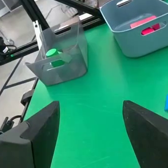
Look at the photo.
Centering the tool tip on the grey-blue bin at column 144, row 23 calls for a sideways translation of 113 millimetres to the right.
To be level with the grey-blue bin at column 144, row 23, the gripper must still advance 207 millimetres.
